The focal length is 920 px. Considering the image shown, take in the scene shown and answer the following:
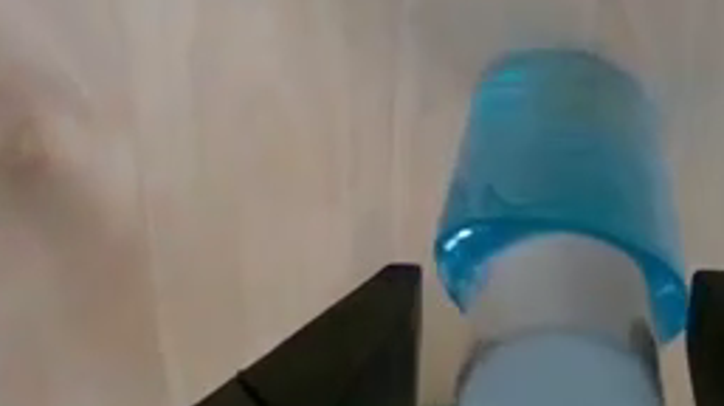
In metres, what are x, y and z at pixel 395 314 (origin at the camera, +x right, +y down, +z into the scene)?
(0.004, 0.011, 0.091)

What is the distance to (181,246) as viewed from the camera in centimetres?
21.0

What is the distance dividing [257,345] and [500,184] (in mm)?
114

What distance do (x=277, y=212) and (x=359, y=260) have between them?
0.02m

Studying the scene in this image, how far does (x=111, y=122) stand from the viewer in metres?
0.20

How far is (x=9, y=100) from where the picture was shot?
0.660 feet

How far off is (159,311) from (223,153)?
0.05 metres

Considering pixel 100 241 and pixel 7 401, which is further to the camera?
pixel 7 401

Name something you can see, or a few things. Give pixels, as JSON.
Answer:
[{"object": "see-through blue cap", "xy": [562, 207]}]

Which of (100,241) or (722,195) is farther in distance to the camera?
(100,241)

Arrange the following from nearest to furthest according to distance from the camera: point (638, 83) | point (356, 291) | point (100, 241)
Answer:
1. point (356, 291)
2. point (638, 83)
3. point (100, 241)

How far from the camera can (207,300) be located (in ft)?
0.71

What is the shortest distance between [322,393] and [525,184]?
0.173 ft

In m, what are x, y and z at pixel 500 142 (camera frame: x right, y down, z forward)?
(0.020, -0.009, 0.132)

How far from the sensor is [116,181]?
0.20 metres

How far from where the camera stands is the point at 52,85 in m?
0.20

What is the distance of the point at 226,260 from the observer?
20.9 centimetres

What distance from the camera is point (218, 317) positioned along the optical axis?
21.7cm
